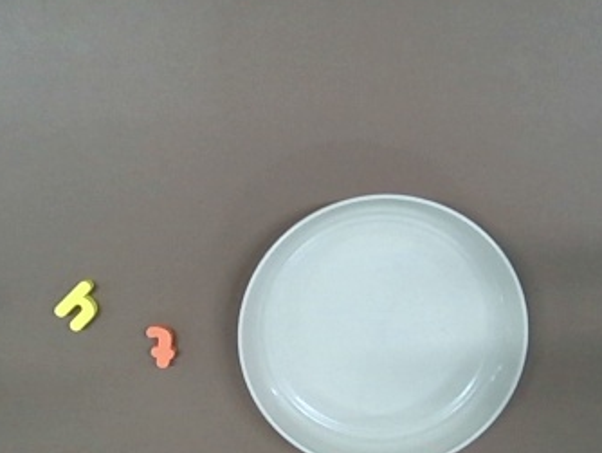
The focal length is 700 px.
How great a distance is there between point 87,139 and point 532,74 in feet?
0.99

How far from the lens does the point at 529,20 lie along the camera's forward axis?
462 mm

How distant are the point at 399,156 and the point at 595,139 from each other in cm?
13.3

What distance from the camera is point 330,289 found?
48.8 cm

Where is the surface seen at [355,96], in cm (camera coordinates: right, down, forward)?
(3.7, -8.6, 47.1)

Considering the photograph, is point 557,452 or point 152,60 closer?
point 152,60

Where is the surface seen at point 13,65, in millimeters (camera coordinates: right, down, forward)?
(-191, -106, 472)

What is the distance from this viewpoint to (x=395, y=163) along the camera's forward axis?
1.565ft

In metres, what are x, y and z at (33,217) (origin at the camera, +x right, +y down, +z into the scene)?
(-0.186, -0.006, 0.487)

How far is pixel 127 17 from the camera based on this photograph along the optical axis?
0.47 metres

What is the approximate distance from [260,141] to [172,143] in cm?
6.0

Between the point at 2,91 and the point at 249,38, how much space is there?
0.17 meters

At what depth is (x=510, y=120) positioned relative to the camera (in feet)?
1.55

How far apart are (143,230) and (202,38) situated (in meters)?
0.14

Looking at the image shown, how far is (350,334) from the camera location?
1.615 feet

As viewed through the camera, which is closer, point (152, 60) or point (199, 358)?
point (152, 60)

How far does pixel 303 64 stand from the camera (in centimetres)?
46.8

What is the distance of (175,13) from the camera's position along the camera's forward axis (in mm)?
465

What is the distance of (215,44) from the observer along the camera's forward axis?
1.534 ft

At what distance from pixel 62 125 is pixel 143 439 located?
232mm
